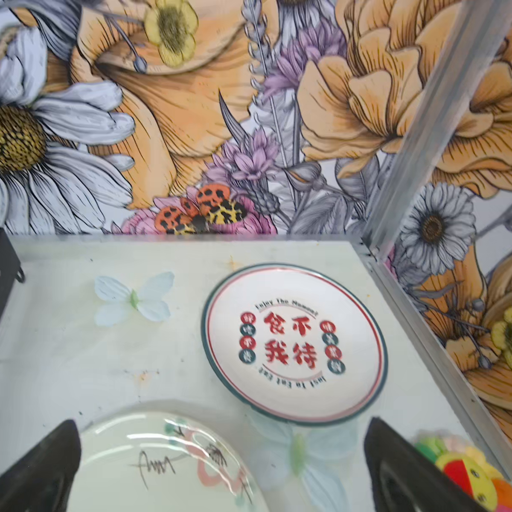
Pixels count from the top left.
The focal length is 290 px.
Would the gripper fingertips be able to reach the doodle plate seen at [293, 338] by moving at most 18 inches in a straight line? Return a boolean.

True

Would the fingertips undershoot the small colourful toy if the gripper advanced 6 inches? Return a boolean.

False

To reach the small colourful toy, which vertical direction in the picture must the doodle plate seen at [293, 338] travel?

Down

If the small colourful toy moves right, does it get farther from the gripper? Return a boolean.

True

